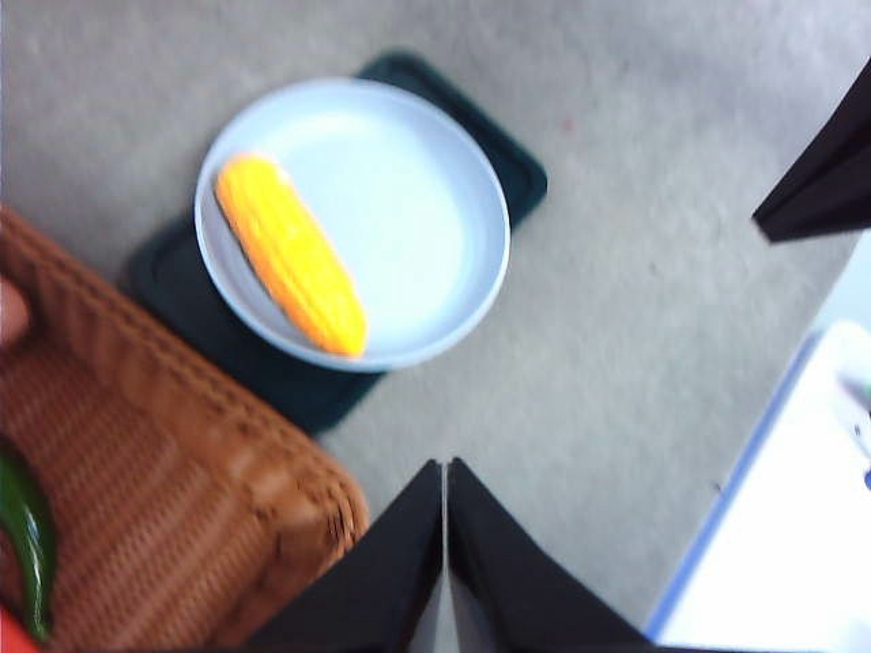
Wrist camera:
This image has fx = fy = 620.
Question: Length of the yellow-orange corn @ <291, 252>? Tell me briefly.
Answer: Best guess, 0.150 m.

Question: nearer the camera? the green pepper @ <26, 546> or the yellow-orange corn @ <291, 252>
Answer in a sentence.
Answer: It's the green pepper.

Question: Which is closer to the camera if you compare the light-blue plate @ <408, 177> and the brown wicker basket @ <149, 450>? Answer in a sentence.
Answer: The brown wicker basket is in front.

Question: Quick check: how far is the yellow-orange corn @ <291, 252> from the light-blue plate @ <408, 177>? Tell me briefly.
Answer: Just about 0.122 m.

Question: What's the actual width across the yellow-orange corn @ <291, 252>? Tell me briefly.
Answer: Maybe 0.048 m.

